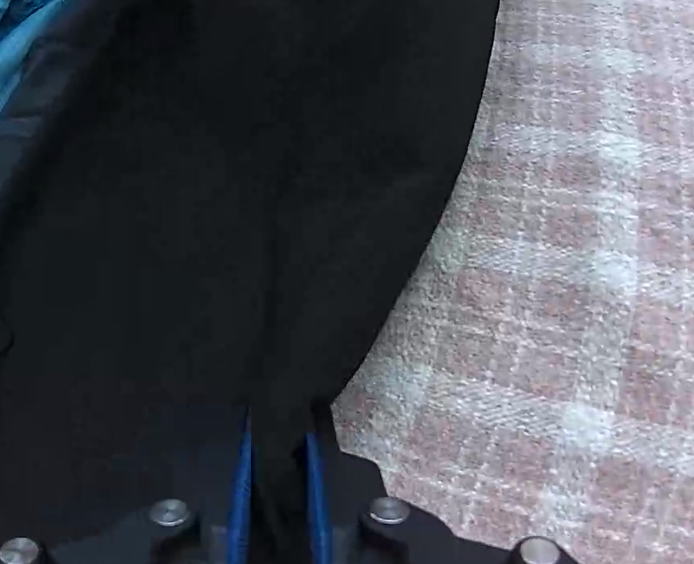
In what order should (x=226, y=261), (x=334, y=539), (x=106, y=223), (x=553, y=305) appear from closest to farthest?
(x=334, y=539) < (x=553, y=305) < (x=226, y=261) < (x=106, y=223)

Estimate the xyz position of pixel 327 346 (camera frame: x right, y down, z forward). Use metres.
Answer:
(-0.005, 0.017, 0.129)

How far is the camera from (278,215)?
0.157m

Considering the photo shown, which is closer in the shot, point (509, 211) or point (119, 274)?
point (509, 211)

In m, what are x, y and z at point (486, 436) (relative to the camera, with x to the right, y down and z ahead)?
(0.032, 0.034, 0.104)

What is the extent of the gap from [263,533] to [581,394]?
8.2 cm

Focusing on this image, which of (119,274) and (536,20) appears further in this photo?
(119,274)

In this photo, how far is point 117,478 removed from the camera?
0.144 m

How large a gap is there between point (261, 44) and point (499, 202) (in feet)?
0.408

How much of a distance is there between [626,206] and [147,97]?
192 millimetres

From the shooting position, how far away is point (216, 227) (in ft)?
0.541

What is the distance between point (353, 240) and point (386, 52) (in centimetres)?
7.3

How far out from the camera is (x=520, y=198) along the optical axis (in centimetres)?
12.5

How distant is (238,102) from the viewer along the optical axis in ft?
0.598

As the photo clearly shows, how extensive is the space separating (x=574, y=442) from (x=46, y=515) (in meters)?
0.178

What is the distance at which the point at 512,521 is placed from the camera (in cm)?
9.3

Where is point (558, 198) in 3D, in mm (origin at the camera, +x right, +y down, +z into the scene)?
(56, -22, 121)

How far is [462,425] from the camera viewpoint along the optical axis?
107 millimetres

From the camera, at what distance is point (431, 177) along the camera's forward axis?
0.138m

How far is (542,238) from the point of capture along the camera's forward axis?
0.118 metres

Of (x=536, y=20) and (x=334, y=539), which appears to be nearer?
(x=334, y=539)

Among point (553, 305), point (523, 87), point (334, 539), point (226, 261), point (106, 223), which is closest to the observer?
point (334, 539)

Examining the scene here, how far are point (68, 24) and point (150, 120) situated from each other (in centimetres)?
10.1
